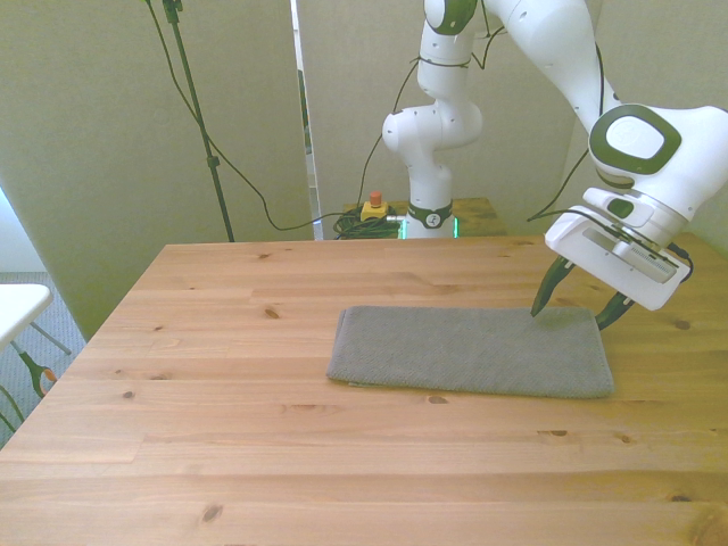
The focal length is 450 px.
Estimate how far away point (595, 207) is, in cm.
61.2
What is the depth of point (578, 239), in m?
0.63
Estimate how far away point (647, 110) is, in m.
0.59
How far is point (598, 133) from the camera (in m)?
0.62
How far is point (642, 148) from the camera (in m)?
0.59
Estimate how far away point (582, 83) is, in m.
0.73
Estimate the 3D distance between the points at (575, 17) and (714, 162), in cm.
28.3
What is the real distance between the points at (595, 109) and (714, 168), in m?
0.22
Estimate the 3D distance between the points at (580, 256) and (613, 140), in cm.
16.1
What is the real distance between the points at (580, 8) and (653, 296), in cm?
43.0
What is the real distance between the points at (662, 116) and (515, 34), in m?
0.26
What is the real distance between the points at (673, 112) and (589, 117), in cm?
15.6
